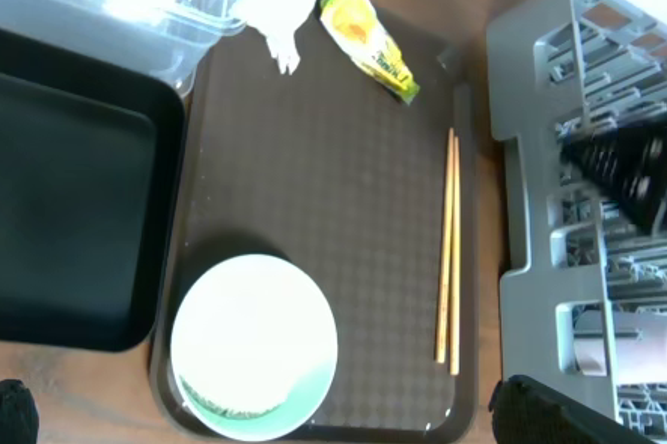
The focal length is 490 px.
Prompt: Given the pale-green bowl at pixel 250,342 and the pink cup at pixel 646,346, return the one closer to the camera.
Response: The pale-green bowl.

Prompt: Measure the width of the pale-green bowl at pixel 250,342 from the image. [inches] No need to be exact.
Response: 5in.

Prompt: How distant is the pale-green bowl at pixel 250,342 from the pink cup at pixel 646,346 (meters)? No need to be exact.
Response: 0.37m.

